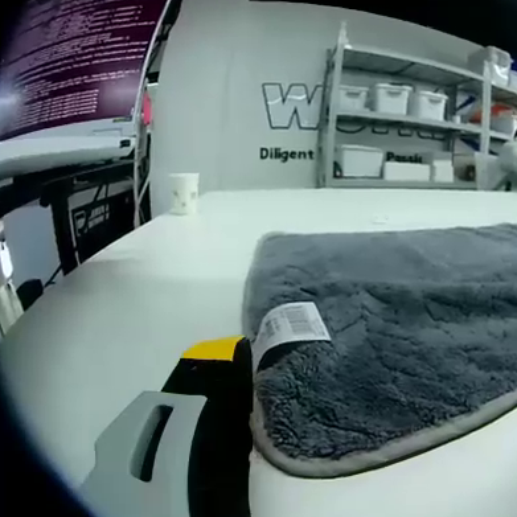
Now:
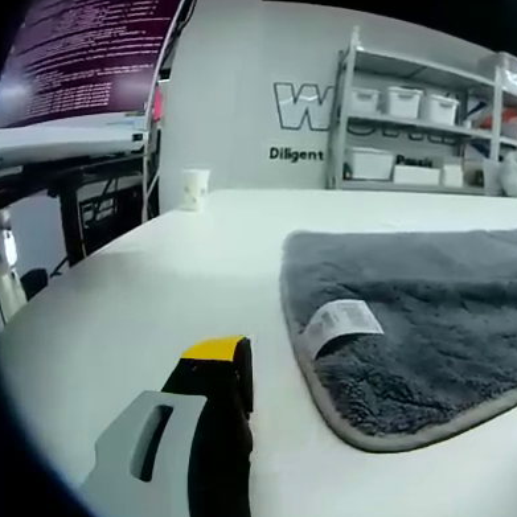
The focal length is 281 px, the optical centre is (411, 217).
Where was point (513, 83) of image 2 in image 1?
[502, 77]
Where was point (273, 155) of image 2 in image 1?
[263, 155]
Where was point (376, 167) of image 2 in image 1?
[366, 164]
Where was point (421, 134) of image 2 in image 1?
[410, 130]
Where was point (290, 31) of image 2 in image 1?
[277, 30]
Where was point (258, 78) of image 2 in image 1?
[246, 79]
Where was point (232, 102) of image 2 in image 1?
[220, 104]
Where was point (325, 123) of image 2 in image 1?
[314, 122]
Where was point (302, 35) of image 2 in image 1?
[289, 34]
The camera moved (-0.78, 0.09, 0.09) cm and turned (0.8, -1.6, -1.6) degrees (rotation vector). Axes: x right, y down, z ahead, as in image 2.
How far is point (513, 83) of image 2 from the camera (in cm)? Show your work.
Match in image 1: (502, 77)
Lens distortion: too large to triangulate
Depth by eye ≈ 272.9 cm
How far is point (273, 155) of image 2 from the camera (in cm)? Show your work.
Match in image 1: (263, 155)
Lens distortion: too large to triangulate
Depth by eye ≈ 236.9 cm
